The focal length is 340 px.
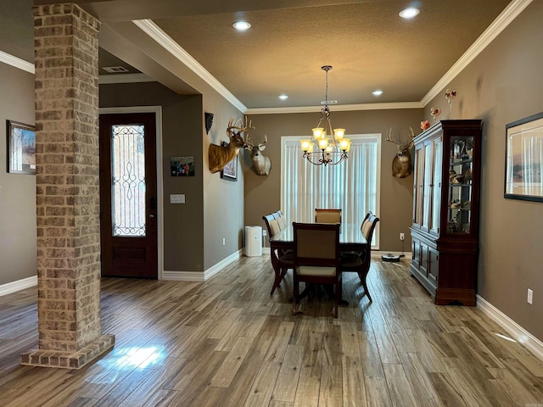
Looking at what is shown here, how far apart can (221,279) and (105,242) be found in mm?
1800

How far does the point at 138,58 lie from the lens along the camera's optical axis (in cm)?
350

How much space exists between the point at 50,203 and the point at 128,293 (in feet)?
6.89

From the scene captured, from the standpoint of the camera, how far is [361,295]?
13.8 ft

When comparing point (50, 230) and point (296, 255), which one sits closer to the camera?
point (50, 230)

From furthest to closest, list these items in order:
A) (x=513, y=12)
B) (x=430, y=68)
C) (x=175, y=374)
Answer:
(x=430, y=68) → (x=513, y=12) → (x=175, y=374)

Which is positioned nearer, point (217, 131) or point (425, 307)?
point (425, 307)

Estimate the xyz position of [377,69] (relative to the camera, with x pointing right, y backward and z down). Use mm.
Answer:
(1421, -4621, -1798)

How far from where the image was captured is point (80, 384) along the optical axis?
225 centimetres

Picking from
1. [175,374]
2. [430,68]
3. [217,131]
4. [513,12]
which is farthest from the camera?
[217,131]

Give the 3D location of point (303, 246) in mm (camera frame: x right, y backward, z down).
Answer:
(325, -3512, 438)

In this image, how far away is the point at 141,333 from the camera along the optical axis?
10.0 feet

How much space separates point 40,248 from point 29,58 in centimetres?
312

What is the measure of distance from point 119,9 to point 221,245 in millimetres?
3771

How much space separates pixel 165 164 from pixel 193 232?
1.05 metres

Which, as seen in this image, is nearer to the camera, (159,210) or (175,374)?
(175,374)

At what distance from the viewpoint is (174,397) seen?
2.10 meters

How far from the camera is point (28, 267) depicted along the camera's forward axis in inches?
180

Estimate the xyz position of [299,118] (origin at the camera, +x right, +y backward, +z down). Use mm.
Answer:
(556, -6926, -1719)

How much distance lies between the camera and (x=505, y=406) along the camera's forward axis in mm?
2010

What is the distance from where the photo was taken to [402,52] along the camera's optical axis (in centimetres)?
404

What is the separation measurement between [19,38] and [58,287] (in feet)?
9.46

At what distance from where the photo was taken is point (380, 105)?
653 centimetres
